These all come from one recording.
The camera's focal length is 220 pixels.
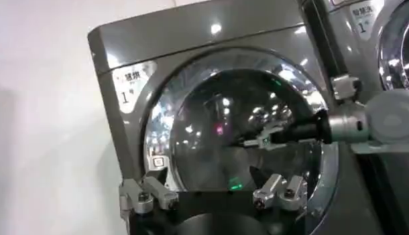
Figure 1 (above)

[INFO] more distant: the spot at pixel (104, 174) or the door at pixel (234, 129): the spot at pixel (104, 174)
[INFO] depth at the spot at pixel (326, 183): 63 cm
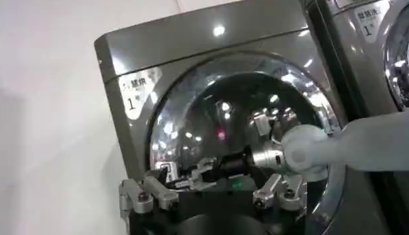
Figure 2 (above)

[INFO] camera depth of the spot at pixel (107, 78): 62 cm
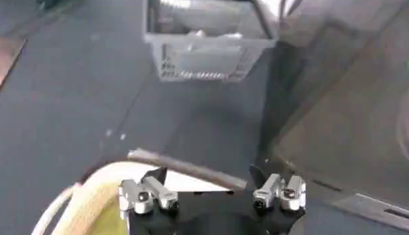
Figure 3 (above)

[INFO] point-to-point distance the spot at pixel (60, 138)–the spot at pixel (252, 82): 66 cm
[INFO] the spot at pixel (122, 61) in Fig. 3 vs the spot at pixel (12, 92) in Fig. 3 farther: the spot at pixel (122, 61) in Fig. 3
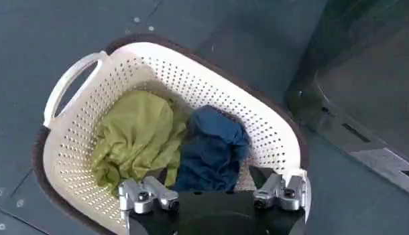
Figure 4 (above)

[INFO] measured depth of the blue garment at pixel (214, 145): 45 cm
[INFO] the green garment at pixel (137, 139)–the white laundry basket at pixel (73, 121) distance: 10 cm
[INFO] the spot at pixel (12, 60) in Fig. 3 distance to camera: 72 cm
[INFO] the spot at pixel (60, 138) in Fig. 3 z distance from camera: 58 cm
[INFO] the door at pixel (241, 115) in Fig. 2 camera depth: 66 cm
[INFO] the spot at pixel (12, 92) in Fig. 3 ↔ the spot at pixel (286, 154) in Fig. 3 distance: 79 cm
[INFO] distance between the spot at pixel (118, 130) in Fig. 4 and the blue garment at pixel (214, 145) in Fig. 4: 18 cm
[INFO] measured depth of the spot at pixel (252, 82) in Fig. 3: 86 cm
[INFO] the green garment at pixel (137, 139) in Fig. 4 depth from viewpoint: 38 cm
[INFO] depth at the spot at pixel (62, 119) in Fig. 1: 125 cm
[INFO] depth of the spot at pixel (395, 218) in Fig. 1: 67 cm
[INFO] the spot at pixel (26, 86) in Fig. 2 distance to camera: 129 cm
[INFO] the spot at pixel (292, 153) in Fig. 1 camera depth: 67 cm
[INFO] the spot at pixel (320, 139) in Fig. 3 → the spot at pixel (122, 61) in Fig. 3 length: 68 cm
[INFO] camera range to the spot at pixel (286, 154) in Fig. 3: 53 cm
